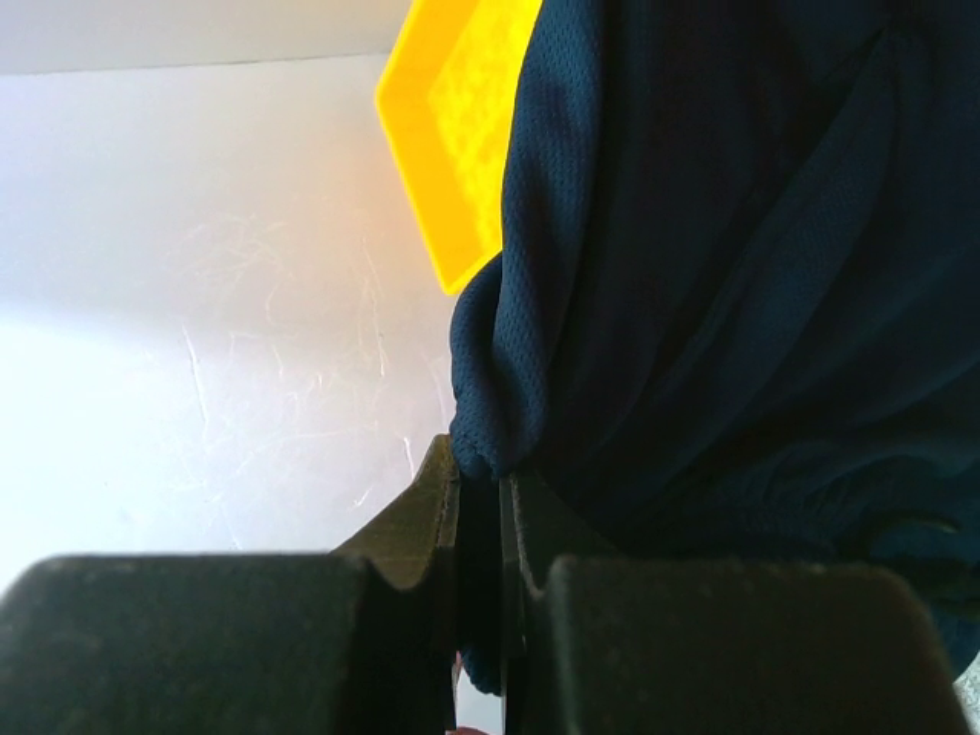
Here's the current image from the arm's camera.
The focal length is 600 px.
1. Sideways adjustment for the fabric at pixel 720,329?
Right: 72 millimetres
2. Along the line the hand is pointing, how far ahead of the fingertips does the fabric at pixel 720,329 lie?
~49 millimetres
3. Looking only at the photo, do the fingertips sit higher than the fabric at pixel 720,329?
No
